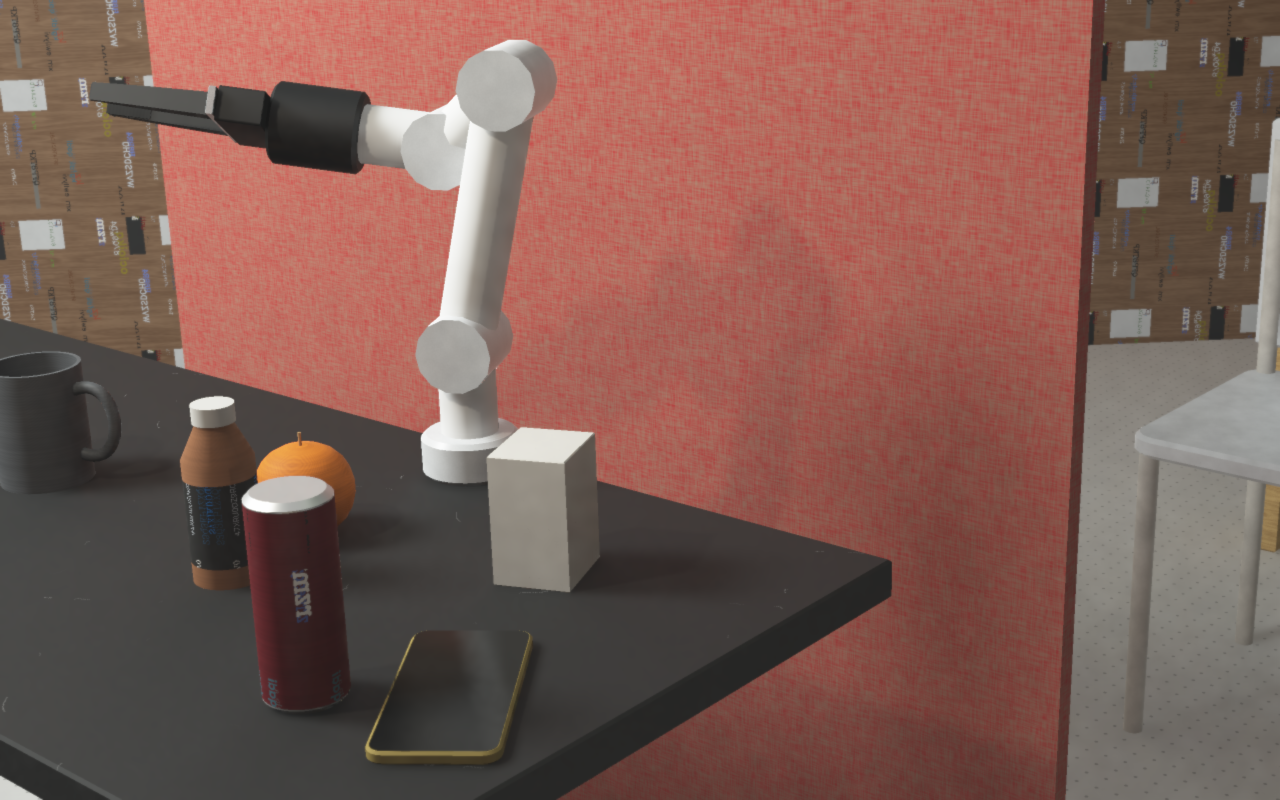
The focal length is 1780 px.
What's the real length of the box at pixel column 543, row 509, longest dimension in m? 0.11m
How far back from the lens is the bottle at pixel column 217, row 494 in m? 1.21m
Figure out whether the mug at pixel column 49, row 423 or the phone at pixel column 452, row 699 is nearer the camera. the phone
